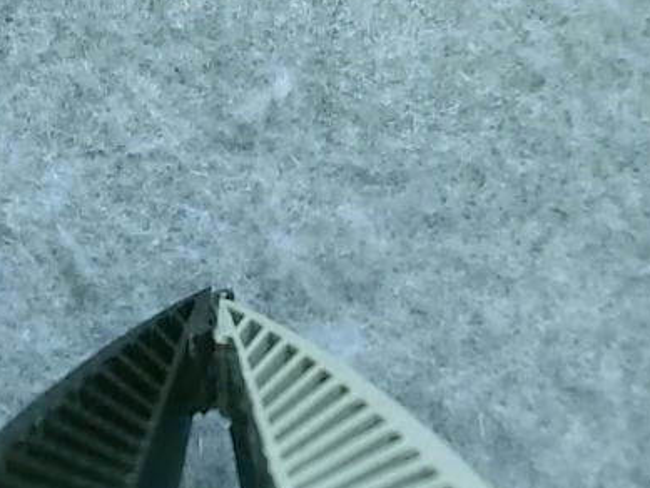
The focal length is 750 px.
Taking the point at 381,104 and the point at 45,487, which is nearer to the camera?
the point at 45,487

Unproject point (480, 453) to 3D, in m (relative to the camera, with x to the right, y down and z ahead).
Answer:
(0.030, 0.041, 0.155)

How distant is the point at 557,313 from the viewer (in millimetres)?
162

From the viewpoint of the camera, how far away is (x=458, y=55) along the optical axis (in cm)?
17.0

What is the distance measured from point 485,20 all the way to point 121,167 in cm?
8.8

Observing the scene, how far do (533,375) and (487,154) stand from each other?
47 millimetres

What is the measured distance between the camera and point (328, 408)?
10.2cm

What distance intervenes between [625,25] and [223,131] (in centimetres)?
9.5

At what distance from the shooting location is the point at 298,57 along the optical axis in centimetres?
16.6

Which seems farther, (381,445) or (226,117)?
(226,117)

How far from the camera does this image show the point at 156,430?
0.325 feet

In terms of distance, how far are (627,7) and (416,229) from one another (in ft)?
0.24

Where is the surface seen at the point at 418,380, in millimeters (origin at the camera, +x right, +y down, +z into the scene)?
(19, 27, 156)

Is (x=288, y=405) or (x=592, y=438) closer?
(x=288, y=405)

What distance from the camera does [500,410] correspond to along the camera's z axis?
0.16 metres

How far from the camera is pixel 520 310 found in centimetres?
16.1

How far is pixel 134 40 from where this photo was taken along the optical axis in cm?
16.2

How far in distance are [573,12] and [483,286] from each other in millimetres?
68

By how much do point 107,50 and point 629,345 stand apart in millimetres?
126

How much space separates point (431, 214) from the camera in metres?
0.16

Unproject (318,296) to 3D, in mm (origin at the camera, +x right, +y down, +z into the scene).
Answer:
(-1, 11, 157)
